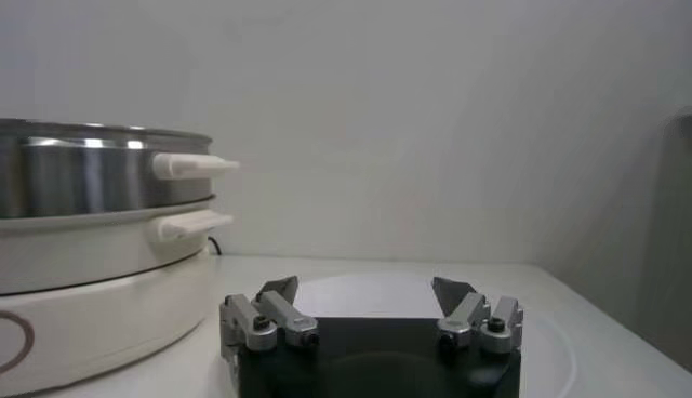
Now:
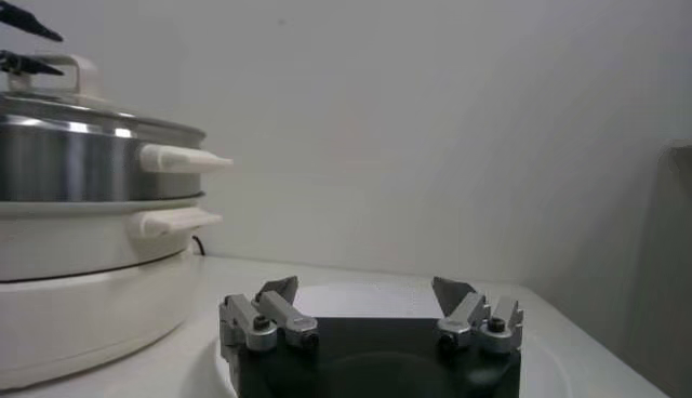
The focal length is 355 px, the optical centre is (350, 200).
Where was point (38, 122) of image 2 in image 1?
[56, 142]
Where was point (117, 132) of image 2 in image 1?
[129, 145]
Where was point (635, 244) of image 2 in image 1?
[645, 217]
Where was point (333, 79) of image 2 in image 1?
[332, 73]
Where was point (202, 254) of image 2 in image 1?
[219, 254]
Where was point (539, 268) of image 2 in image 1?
[548, 246]
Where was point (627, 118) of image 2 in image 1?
[631, 90]
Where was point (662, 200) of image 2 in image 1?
[671, 170]
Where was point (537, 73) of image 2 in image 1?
[536, 51]
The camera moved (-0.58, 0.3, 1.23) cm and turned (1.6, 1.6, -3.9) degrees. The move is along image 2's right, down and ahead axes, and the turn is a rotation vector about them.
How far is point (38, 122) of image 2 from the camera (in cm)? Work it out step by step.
Match in image 1: (56, 142)
Lens distortion: small
Corrected for the turn = (56, 142) rotated by (-1.6, -1.6, 3.9) degrees = (45, 130)
Shift in y = 130 - 122 = 8 px, too small to triangulate
Depth by eye ≈ 25.2 cm
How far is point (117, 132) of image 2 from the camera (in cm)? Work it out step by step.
Match in image 1: (129, 145)
Lens distortion: small
Corrected for the turn = (129, 145) rotated by (-1.6, -1.6, 3.9) degrees = (120, 139)
Shift in y = 139 - 132 = 7 px, too small to triangulate
Depth by eye ≈ 28.7 cm
